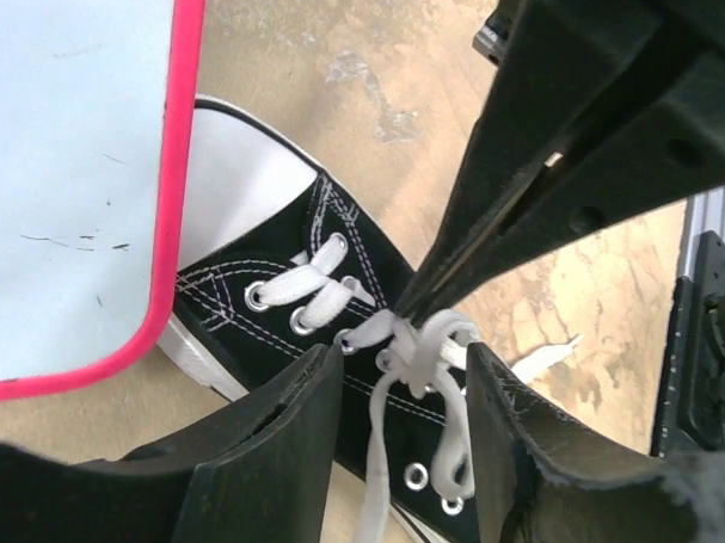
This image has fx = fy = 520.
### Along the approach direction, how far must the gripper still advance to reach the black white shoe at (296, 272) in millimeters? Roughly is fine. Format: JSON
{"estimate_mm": 29}

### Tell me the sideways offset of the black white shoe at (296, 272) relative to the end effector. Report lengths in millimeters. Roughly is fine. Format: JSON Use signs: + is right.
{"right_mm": -35}

